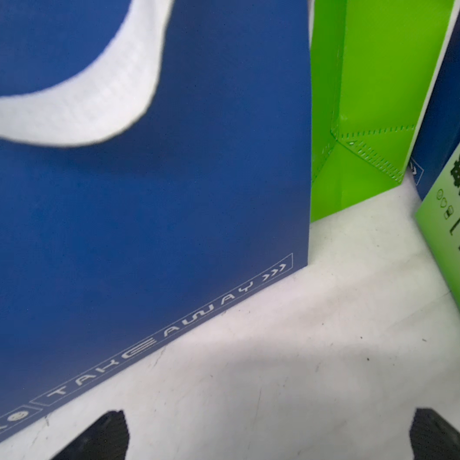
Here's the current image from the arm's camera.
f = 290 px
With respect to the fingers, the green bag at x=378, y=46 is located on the right.
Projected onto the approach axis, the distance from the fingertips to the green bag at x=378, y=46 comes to 9.4 centimetres.
